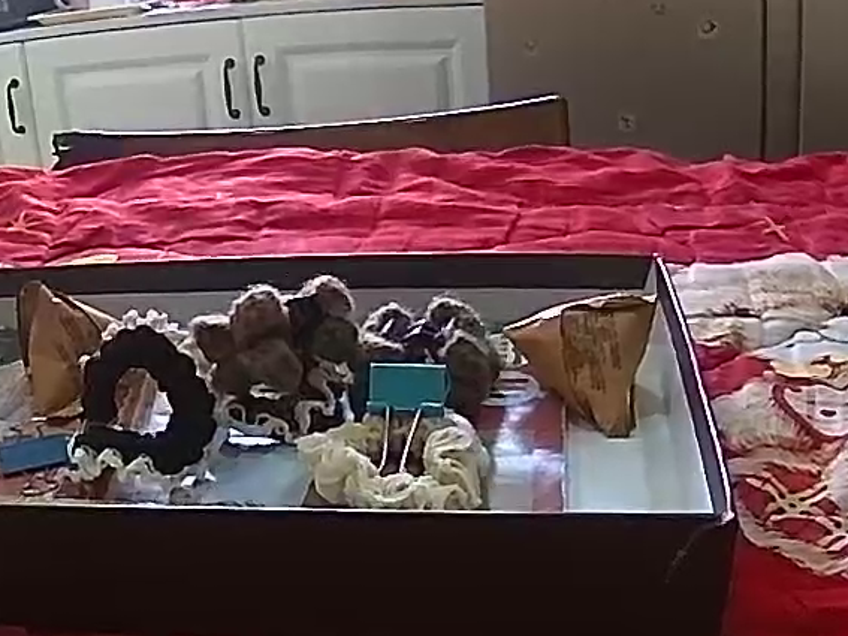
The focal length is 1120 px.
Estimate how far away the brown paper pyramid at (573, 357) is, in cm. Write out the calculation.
Actual span ≈ 4.7 cm
Endpoints: (514, 347), (637, 368)
Span in pixels = √((637 − 514)² + (368 − 347)²) = 125 px
Distance = focal length × actual span / span in pixels = 1120 × 4.7 / 125 = 42.1 cm
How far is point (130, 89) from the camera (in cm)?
198.4
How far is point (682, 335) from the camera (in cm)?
38.0
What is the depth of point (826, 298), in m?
0.486
